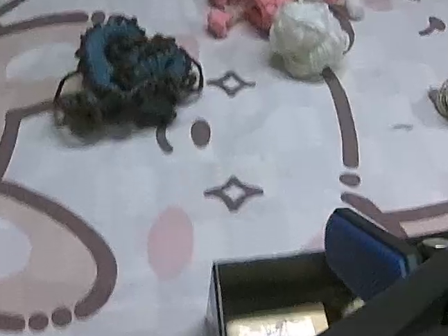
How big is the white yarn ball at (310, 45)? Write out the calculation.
Physical size: about 5.7 cm
Endpoints: (283, 5), (326, 67)
Size in the image = sqrt((326 - 283)^2 + (67 - 5)^2) = 75 px
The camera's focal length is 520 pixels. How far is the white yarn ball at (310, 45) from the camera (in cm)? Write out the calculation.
Distance from the camera = focal length * physical size / size in the image = 520 * 5.7 / 75 = 39.5 cm
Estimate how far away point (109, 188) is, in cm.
33.3
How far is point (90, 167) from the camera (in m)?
0.344
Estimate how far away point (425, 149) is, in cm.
34.1
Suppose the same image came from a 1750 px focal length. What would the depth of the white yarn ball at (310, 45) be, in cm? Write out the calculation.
Distance from the camera = focal length * physical size / size in the image = 1750 * 5.7 / 75 = 133.0 cm
